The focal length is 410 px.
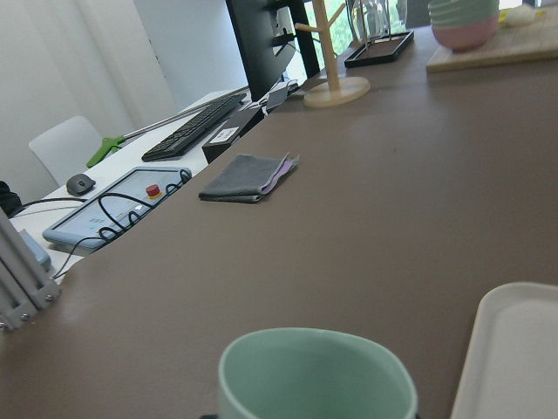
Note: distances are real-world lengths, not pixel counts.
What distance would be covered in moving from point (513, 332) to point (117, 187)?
0.910 m

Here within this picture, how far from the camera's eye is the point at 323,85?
945 mm

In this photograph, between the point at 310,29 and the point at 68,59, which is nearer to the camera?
the point at 310,29

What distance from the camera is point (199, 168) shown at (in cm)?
103.3

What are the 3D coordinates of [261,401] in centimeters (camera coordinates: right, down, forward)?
(-0.7, 7.8, 16.7)

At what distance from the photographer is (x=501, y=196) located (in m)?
0.442

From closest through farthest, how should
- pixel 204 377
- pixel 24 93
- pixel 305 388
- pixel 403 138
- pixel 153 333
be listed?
1. pixel 305 388
2. pixel 204 377
3. pixel 153 333
4. pixel 403 138
5. pixel 24 93

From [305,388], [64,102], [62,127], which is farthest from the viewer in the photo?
[64,102]

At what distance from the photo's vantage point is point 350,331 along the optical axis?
345mm

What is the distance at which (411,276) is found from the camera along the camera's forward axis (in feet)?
1.246

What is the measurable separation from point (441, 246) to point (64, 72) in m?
2.686

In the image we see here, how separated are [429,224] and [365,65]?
707mm

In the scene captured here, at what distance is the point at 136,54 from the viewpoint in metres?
2.274

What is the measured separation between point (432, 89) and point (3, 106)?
241.2 cm

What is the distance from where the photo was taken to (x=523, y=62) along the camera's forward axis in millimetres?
751

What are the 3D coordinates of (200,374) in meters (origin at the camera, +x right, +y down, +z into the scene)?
(-0.068, 0.141, 0.350)

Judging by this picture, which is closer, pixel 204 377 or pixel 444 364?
pixel 444 364

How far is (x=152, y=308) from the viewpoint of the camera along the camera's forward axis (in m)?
0.445

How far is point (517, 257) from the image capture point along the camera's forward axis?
363 mm

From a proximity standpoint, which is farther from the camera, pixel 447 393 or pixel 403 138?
pixel 403 138

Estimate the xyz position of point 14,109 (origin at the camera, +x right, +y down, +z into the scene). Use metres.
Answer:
(-1.522, -0.587, 2.318)

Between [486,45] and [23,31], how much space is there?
248.6 cm

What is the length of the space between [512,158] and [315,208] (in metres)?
0.249
